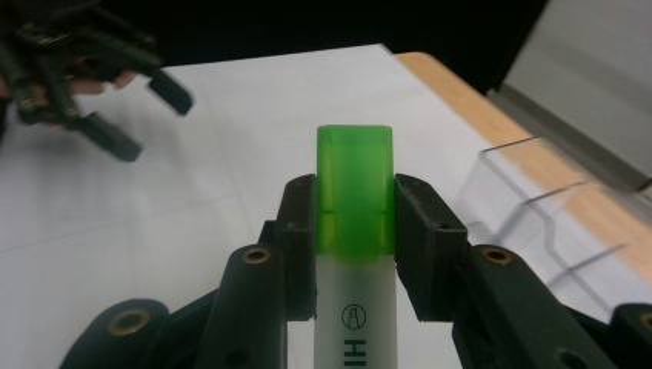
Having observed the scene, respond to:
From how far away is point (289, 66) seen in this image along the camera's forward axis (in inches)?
18.97

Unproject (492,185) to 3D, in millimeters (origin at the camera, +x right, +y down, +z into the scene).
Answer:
(113, 0, 222)

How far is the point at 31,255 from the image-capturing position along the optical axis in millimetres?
249

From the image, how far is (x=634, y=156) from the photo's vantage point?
135.9 cm

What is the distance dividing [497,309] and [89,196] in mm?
333

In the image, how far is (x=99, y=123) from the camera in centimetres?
22.6

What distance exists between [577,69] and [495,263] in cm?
184.7

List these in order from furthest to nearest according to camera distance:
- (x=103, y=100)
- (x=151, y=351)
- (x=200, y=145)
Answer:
(x=103, y=100) → (x=200, y=145) → (x=151, y=351)

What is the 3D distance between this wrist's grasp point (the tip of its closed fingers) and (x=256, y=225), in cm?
19.2

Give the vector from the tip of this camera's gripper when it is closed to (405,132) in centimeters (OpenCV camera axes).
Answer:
(8.8, -7.1, 29.0)

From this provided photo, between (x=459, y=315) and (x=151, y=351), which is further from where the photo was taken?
(x=459, y=315)

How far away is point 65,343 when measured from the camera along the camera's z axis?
0.693ft

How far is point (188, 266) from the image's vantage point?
0.840 feet

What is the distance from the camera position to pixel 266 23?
0.957 metres

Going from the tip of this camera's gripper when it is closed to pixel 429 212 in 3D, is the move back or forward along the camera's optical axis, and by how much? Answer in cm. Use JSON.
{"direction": "back", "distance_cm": 3.4}

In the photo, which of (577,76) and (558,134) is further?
(558,134)

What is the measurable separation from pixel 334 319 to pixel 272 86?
0.401 m

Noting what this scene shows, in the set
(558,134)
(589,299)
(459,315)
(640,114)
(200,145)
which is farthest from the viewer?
(558,134)

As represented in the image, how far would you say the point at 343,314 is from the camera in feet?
0.270

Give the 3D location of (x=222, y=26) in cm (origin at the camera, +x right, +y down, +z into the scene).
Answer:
(-27.5, -42.6, 89.2)

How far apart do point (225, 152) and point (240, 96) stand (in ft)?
0.351

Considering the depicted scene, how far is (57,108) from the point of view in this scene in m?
0.221

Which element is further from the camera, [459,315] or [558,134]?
[558,134]

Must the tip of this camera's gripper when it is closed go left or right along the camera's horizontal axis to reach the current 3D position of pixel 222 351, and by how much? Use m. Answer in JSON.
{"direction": "left", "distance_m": 0.024}

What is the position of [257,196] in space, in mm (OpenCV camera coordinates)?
(-63, 10, 312)

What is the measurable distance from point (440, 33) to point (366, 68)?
1.054m

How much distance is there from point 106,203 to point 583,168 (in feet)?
5.743
